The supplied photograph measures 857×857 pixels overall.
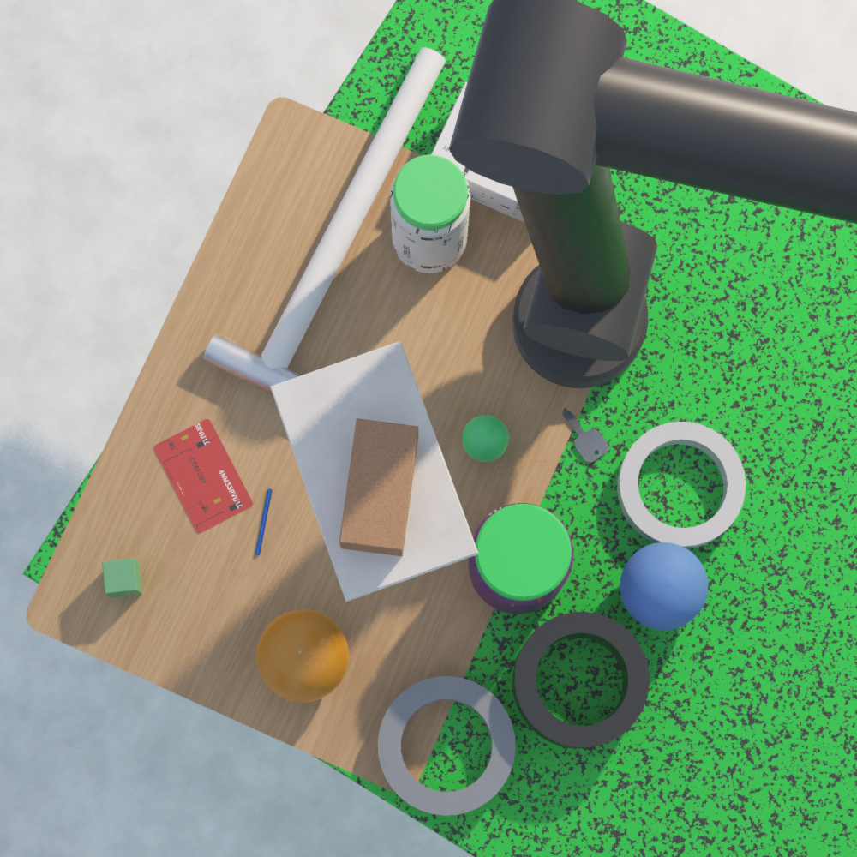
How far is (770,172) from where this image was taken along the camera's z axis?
1279 millimetres

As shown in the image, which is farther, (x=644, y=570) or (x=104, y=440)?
(x=104, y=440)

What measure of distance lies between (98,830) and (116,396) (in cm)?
49.9

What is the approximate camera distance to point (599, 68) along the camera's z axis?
1.254 metres

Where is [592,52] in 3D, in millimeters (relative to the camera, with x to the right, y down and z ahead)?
(98, -224, 1248)

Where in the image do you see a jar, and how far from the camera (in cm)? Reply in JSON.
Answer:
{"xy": [520, 558], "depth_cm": 167.6}

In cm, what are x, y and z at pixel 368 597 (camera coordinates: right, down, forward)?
(-5.1, 14.4, 177.6)

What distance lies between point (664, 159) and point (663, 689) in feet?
2.053

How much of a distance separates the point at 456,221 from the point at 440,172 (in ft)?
0.137

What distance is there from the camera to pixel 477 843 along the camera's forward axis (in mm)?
1741

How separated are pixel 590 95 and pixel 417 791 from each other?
0.696 meters

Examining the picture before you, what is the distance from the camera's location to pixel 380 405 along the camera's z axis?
5.044ft

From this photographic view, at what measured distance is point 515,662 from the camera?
1.748 m

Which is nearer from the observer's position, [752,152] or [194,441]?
[752,152]

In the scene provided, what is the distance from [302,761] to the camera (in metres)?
2.377

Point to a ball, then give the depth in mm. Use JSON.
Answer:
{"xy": [663, 586], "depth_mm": 1706}

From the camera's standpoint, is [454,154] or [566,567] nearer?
[454,154]

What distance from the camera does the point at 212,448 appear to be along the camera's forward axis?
179.7 centimetres

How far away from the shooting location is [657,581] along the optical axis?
170.8cm
